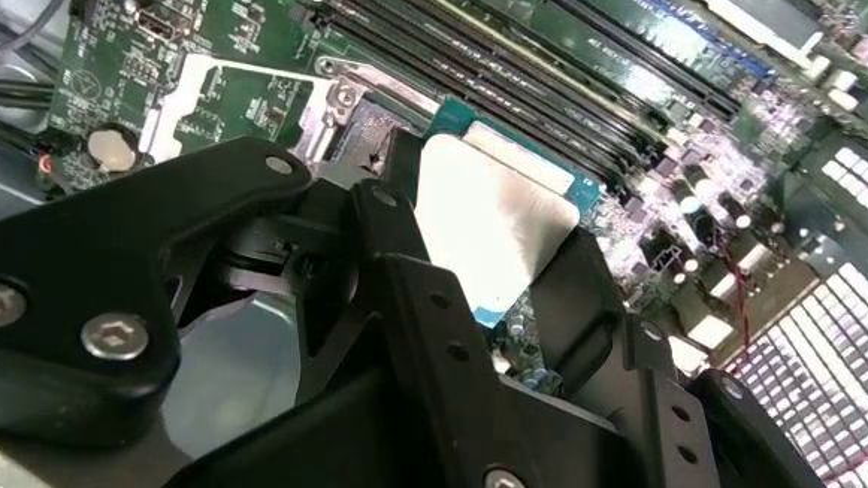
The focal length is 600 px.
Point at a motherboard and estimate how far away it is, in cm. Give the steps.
Pixel: (665, 44)
Edges: (54, 99), (861, 99)
Size in pixels = 861 - 54 = 807 px
Physical size: about 29.6 cm
Distance from the camera = focal length * physical size / size in pixels = 600 * 29.6 / 807 = 22.0 cm
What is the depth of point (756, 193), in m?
0.26
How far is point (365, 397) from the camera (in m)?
0.07
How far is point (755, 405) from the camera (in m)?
0.11
